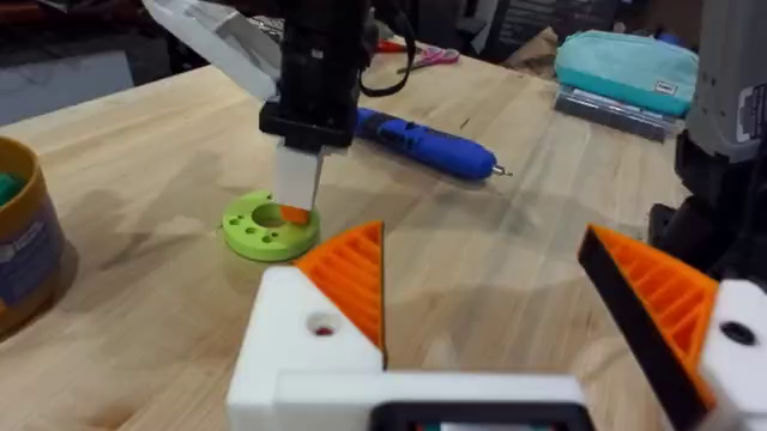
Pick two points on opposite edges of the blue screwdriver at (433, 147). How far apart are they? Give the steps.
Physical size ≈ 4.3 cm
Edge pixels: (428, 164), (438, 131)
Apparent size = √((438 - 428)² + (164 - 131)²) = 34 px
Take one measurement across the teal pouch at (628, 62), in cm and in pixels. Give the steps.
Physical size ≈ 11.3 cm
Edge pixels: (617, 100), (636, 36)
Apparent size = √((636 - 617)² + (100 - 36)²) = 67 px
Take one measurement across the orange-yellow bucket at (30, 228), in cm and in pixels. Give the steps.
Physical size ≈ 11.6 cm
Edge pixels: (31, 151), (31, 316)
Apparent size = 316 - 151 = 165 px
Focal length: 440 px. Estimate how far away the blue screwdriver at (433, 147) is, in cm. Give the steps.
Distance = focal length · physical size / apparent size = 440 · 4.3 / 34 = 55.6 cm
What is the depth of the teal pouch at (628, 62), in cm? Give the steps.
Distance = focal length · physical size / apparent size = 440 · 11.3 / 67 = 74.2 cm
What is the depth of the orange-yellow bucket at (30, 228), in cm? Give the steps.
Distance = focal length · physical size / apparent size = 440 · 11.6 / 165 = 30.9 cm
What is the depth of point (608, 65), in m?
0.747
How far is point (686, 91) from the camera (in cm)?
71.4
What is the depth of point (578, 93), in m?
0.770
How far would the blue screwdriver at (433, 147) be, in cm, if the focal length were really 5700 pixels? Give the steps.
Distance = focal length · physical size / apparent size = 5700 · 4.3 / 34 = 720.9 cm
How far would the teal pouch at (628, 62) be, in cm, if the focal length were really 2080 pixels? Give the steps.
Distance = focal length · physical size / apparent size = 2080 · 11.3 / 67 = 350.8 cm
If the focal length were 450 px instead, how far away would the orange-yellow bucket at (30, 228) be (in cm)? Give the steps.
Distance = focal length · physical size / apparent size = 450 · 11.6 / 165 = 31.6 cm
